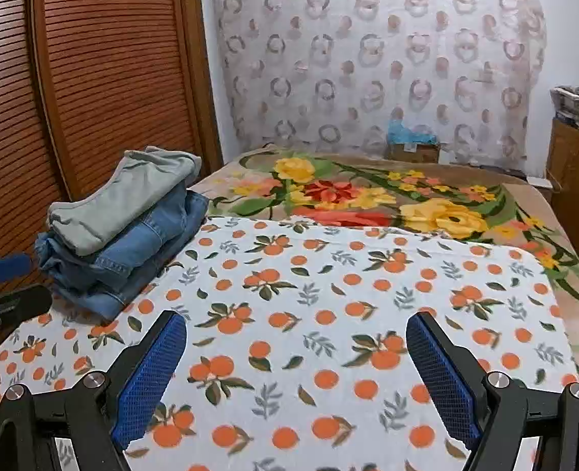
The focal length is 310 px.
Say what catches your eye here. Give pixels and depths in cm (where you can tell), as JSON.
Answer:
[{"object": "floral blanket", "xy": [375, 194], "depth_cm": 114.0}, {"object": "slatted wooden wardrobe", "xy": [44, 62]}]

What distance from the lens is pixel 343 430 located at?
0.232 metres

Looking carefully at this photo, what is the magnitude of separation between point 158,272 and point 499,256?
0.515 metres

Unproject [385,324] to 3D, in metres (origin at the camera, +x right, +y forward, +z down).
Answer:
(0.105, 0.329, 0.098)

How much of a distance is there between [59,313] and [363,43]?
2.002 metres

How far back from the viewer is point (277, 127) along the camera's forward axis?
86.18 inches

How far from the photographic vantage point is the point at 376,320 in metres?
0.335

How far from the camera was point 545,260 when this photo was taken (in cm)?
71.9

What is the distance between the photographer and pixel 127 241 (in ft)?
1.337

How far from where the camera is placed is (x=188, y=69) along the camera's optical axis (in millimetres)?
1223

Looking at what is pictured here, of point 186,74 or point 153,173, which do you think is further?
point 186,74

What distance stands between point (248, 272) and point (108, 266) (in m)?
0.200

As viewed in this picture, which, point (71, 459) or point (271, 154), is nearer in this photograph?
point (71, 459)

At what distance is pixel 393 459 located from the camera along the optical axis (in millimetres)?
202

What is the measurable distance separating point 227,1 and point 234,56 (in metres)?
0.443

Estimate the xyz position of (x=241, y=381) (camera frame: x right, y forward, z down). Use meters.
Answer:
(-0.047, 0.287, 0.143)

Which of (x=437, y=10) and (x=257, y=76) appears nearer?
(x=437, y=10)

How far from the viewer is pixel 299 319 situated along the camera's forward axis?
1.155 ft
